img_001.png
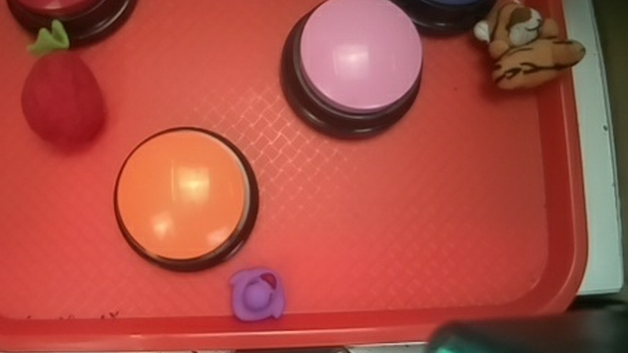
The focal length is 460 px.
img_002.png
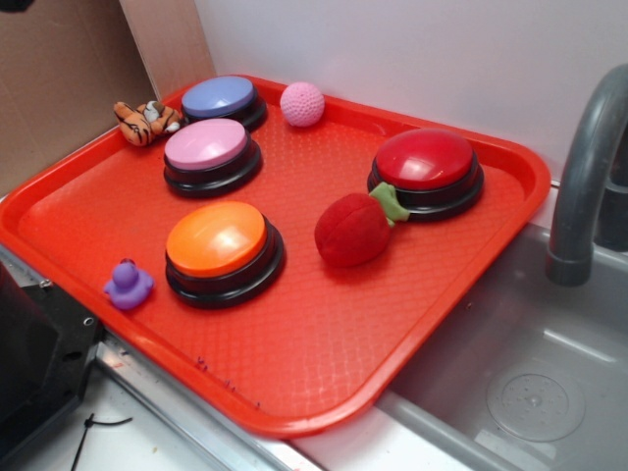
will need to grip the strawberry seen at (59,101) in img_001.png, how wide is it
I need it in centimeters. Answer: Probably around 4.5 cm.
